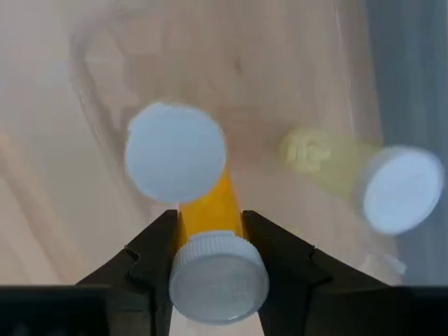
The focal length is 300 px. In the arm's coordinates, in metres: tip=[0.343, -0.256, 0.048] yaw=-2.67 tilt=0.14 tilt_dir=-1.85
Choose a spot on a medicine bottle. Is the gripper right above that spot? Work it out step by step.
Medicine bottle: pixel (218, 276)
Going straight down, the gripper lands at: (214, 220)
Gap right in the image ~ -0.005 m
Gap up in the image ~ -0.001 m
Image right, in the arm's axes = (cos(yaw), sin(yaw)) = (cos(-2.67), sin(-2.67)) = (-0.891, -0.454)
Image up, in the arm's axes = (-sin(yaw), cos(yaw)) = (0.454, -0.891)
Move = gap right * image right + gap up * image up = -0.005 * (-0.891, -0.454) + (-0.001) * (0.454, -0.891) = (0.004, 0.003) m
Goal = tip + move = (0.343, -0.256) + (0.004, 0.003) = (0.347, -0.253) m
Length of the move = sqrt(0.004**2 + 0.003**2) = 0.005 m
Lined up (within 0.02 m)? 0.005 < 0.02, so yes
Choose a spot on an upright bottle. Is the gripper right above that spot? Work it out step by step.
Upright bottle: pixel (175, 152)
Going straight down, the gripper lands at: (214, 220)
Gap right in the image ~ -0.015 m
Gap up in the image ~ 0.030 m
Image right, in the arm's axes = (cos(yaw), sin(yaw)) = (cos(-2.67), sin(-2.67)) = (-0.891, -0.454)
Image up, in the arm's axes = (-sin(yaw), cos(yaw)) = (0.454, -0.891)
Move = gap right * image right + gap up * image up = -0.015 * (-0.891, -0.454) + 0.030 * (0.454, -0.891) = (0.027, -0.020) m
Goal = tip + move = (0.343, -0.256) + (0.027, -0.020) = (0.370, -0.276) m
Length of the move = sqrt(0.027**2 + (-0.020)**2) = 0.034 m
Lined up (within 0.02 m)? 0.034 >= 0.02, so no
